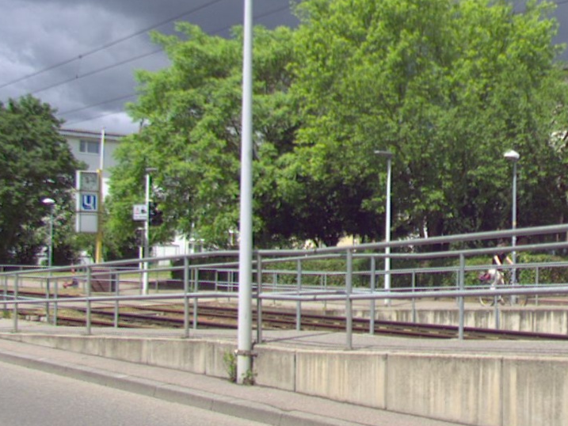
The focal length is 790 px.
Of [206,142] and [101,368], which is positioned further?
[206,142]

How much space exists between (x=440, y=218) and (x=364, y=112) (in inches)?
157

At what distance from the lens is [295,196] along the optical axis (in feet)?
96.0

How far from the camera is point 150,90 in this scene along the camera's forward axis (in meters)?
31.1

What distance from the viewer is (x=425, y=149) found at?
75.4ft

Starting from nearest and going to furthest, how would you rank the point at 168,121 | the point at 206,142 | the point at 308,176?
the point at 308,176 < the point at 206,142 < the point at 168,121

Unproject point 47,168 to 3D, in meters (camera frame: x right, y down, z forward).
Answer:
(-14.78, -2.80, 54.91)

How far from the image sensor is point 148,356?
9552 mm

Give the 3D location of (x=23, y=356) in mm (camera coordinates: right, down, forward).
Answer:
(-3457, 1907, 11595)

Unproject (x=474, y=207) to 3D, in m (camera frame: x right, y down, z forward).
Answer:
(6.48, -0.19, 26.29)

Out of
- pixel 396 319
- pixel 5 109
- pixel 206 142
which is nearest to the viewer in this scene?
pixel 396 319

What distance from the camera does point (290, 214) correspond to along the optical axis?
110 feet

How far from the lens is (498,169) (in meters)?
22.0

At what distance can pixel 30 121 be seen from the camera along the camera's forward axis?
58.8 m

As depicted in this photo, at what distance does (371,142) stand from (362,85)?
4.07m

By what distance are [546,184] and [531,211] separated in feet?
8.80

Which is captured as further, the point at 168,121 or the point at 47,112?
the point at 47,112

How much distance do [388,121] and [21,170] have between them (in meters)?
35.5

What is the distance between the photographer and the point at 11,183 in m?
54.8

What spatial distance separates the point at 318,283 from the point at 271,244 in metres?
6.99

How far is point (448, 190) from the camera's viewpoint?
84.7 feet

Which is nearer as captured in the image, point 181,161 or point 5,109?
point 181,161

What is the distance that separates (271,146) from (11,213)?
2653 cm
